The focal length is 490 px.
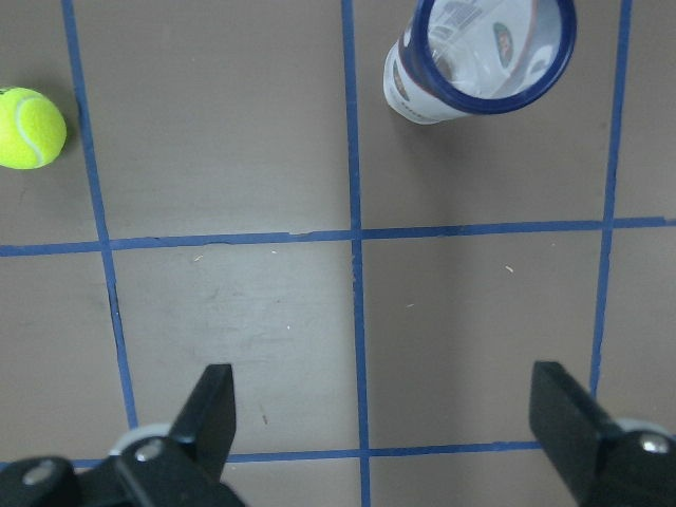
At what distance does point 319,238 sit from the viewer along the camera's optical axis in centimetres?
47.0

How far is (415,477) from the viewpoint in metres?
0.53

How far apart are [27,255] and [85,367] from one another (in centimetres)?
12.4

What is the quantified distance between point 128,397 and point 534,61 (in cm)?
48.0

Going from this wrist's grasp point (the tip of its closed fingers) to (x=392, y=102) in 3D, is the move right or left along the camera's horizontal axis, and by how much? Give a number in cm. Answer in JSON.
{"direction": "right", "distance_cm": 2.6}

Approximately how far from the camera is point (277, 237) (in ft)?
1.54

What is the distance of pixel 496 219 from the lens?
1.535 feet

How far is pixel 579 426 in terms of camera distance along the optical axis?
11.3cm

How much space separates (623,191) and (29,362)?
606 mm

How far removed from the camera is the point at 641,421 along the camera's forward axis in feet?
1.71

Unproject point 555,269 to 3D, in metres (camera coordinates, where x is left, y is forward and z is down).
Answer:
(-0.202, 0.480, 0.018)

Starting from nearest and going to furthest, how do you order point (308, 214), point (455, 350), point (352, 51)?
point (352, 51), point (308, 214), point (455, 350)

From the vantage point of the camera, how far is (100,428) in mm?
516

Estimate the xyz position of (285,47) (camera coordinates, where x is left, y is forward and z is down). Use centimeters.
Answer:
(5.3, 42.9, -17.8)

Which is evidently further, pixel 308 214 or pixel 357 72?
pixel 308 214

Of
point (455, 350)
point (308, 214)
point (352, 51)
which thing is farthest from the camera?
point (455, 350)

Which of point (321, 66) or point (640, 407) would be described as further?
point (640, 407)

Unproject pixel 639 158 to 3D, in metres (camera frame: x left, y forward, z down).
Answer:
(-0.271, 0.456, -0.085)

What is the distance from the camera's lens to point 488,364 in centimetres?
50.3

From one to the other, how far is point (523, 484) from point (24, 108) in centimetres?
59.8

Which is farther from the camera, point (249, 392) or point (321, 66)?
point (249, 392)

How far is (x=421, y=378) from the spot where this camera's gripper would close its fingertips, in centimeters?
36.5

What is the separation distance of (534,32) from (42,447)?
59.0 centimetres

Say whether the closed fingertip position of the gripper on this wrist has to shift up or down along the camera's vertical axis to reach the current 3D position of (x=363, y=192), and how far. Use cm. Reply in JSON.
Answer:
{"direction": "up", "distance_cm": 9.3}

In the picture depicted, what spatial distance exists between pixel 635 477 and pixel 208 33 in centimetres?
44.2

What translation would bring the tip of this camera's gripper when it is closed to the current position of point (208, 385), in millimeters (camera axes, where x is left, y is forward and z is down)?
(48, -30, -4)

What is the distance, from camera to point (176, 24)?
424 millimetres
